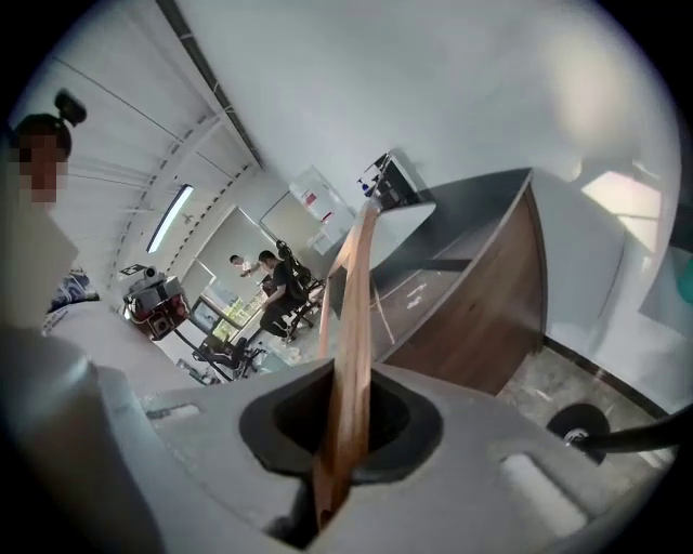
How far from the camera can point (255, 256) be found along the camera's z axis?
3.463m

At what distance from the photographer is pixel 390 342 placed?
19.3 cm

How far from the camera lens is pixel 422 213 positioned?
402 millimetres

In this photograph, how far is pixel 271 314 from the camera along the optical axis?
2.013 metres

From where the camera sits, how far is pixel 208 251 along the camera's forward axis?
332.1cm

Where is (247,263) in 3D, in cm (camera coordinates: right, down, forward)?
(-211.0, -30.0, 315.3)

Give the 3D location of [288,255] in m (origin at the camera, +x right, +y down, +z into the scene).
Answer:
(-0.804, -0.300, 2.171)

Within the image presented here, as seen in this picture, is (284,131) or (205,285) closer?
(284,131)

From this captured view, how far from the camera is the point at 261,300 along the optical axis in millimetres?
3593

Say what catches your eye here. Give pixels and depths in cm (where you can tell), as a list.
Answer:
- wooden hanger [354,303]
- dark counter [476,193]: 27.1 cm

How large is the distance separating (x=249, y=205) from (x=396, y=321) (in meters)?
4.033

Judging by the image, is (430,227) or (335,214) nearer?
(430,227)

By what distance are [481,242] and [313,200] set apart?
4.350 feet

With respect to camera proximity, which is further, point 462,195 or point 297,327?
point 297,327

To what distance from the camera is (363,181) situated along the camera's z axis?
67.2 cm

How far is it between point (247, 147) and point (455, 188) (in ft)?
10.719

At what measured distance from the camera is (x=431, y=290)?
20.5 cm

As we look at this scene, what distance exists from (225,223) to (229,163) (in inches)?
55.66
